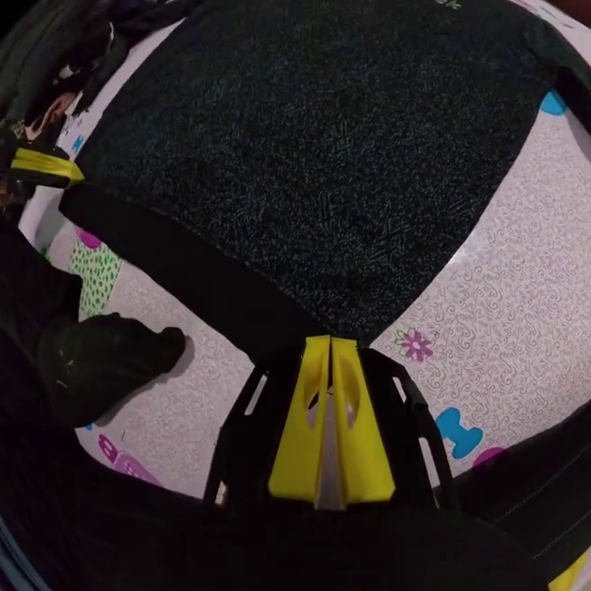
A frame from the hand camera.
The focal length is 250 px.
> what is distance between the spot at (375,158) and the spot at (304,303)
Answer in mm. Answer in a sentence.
Taking depth into account, the spot at (375,158) and the spot at (304,303) are 145 mm apart.
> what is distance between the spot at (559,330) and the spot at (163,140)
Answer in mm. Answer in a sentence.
Taking depth into account, the spot at (559,330) and the spot at (163,140) are 484 mm apart.
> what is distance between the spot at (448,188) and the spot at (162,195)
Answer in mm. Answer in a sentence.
Taking depth into account, the spot at (448,188) and the spot at (162,195) are 287 mm apart.
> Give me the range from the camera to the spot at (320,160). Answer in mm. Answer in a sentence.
The camera sees the spot at (320,160) at a depth of 222 mm.
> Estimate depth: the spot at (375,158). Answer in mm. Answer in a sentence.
In this image, the depth of the spot at (375,158) is roughly 212 mm.
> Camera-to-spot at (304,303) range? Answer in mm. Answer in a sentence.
In this image, the depth of the spot at (304,303) is roughly 216 mm.
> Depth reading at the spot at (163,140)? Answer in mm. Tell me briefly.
The camera depth at the spot at (163,140) is 272 mm.
